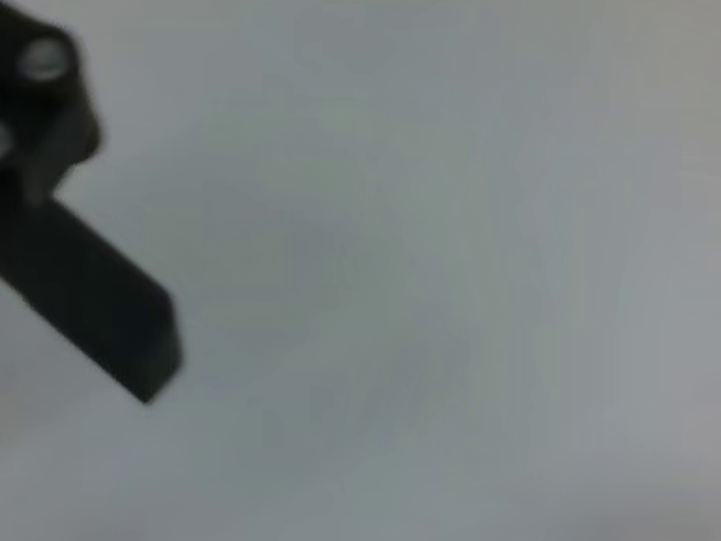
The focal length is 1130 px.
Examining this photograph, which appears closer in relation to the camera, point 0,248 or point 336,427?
point 0,248

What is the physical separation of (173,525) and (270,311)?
1.82 inches

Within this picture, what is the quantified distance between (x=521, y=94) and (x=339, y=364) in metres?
0.070

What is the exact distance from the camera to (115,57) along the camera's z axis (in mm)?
251

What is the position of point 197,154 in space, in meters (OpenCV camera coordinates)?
(-0.035, -0.025, 0.242)

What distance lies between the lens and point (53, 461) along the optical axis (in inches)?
8.72

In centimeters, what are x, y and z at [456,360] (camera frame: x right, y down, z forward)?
(1.9, 1.8, 22.4)

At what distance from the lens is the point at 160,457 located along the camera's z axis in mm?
221

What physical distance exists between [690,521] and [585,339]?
0.039m

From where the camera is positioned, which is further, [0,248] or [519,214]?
[519,214]

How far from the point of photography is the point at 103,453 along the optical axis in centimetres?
22.1

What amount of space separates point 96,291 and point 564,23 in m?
0.156

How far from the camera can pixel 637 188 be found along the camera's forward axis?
0.771 ft

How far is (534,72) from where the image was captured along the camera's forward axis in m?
0.245

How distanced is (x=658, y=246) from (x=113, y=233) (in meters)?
0.112

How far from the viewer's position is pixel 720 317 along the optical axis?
225mm

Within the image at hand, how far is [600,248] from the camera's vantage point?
0.758 feet

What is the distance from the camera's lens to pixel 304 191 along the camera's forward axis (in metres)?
0.238

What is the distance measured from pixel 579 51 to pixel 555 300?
57mm

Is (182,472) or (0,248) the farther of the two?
(182,472)

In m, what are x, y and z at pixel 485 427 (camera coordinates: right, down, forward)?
(0.024, 0.031, 0.220)
